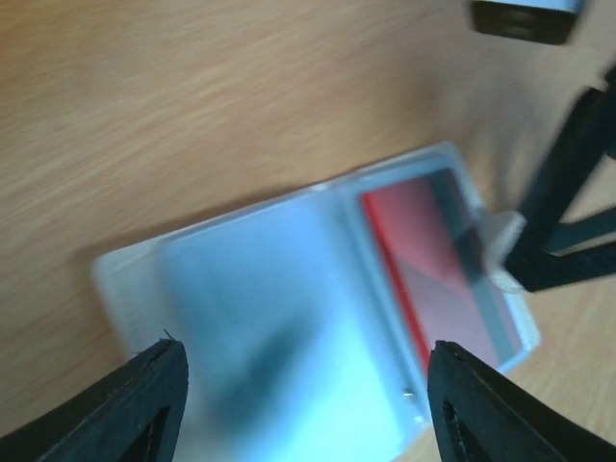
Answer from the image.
The estimated depth of the spot at pixel <114, 128> from the camera is 0.12 m.
Measured point to point, the spot at pixel <516, 197> and the spot at pixel <174, 445> are 0.19 m apart.
The segment joining the spot at pixel <38, 19> and the spot at pixel <231, 256> has a length of 0.10 m.
From where the picture was taken, the spot at pixel <603, 353> is about 0.20 m away.
In camera coordinates, the spot at pixel <516, 197> has a depth of 0.19 m.
